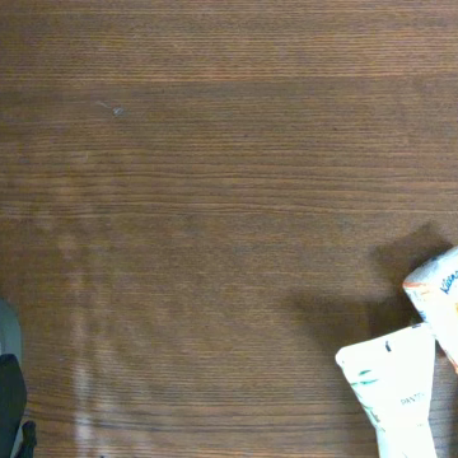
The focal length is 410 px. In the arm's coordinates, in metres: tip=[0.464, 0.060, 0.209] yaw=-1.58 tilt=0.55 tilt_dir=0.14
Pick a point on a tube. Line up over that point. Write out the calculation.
Tube: pixel (387, 364)
Going straight down, the gripper lands at: (257, 299)
Gap right in the image: about 0.085 m
Gap up in the image: about -0.037 m
Image right, in the arm's axes = (cos(yaw), sin(yaw)) = (cos(-1.58), sin(-1.58)) = (-0.009, -1.000)
Image up, in the arm's axes = (-sin(yaw), cos(yaw)) = (1.000, -0.009)
Move = gap right * image right + gap up * image up = 0.085 * (-0.009, -1.000) + (-0.037) * (1.000, -0.009) = (-0.038, -0.085) m
Goal = tip + move = (0.464, 0.060) + (-0.038, -0.085) = (0.426, -0.025) m
Length of the move = sqrt((-0.038)^2 + (-0.085)^2) = 0.093 m
Already lined up (within 0.02 m)? 0.093 >= 0.02, so no
